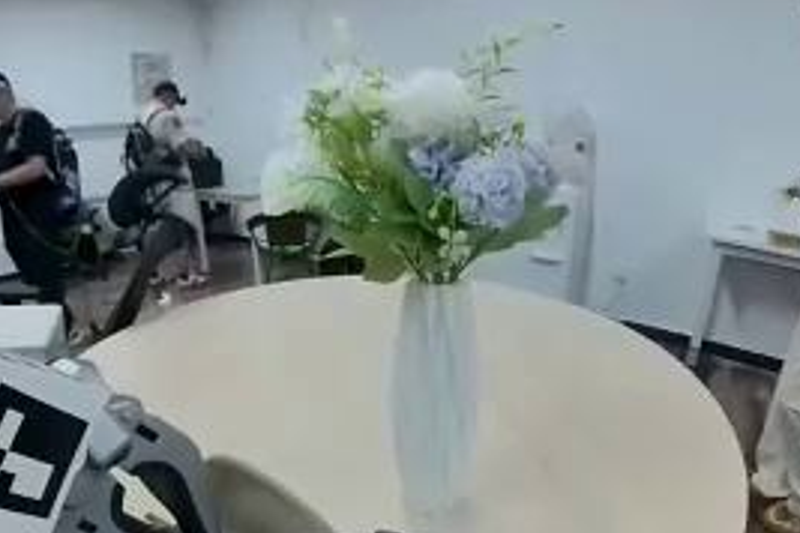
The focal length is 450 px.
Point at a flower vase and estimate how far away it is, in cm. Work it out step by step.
Location: (435, 372)
Edges: (394, 399), (474, 399)
Size in the image = 474 - 394 = 80 px
True size ≈ 6.3 cm
Distance = focal length · true size / size in the image = 450 · 6.3 / 80 = 35.4 cm
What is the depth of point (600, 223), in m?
2.482
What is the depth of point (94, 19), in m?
3.386
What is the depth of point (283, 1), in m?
3.536
